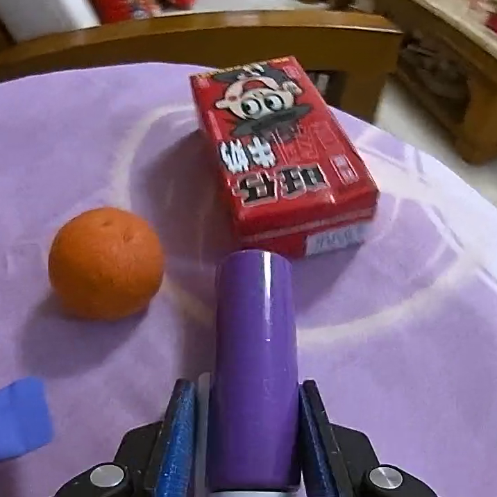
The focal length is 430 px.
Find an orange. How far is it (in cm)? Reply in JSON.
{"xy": [105, 273], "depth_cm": 13.4}
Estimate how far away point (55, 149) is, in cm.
19.9
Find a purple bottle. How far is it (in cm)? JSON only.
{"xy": [255, 367], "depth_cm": 11.6}
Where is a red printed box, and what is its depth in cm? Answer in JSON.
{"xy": [279, 152], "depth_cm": 15.7}
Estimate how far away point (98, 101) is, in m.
0.222
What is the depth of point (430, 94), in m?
1.533
